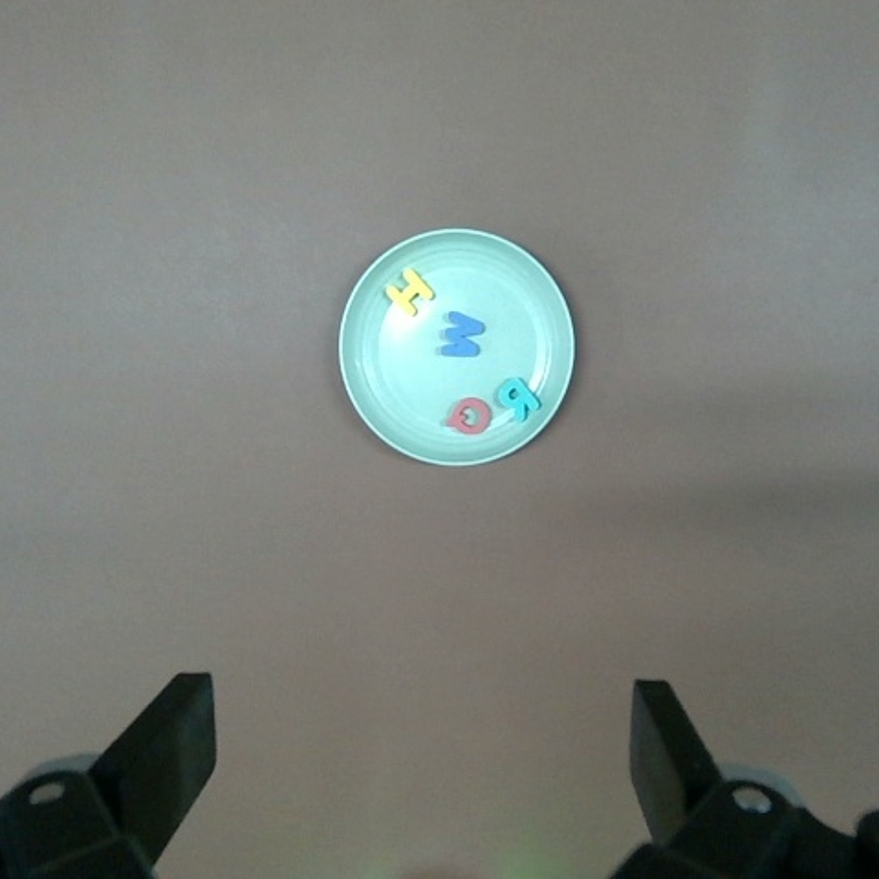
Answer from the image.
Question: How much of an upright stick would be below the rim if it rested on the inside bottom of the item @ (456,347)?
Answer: 1.8 cm

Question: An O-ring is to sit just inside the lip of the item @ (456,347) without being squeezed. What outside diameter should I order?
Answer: 18.7 cm

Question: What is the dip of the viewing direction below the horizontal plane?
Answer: 80°

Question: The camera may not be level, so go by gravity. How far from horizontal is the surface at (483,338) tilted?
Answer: 2°

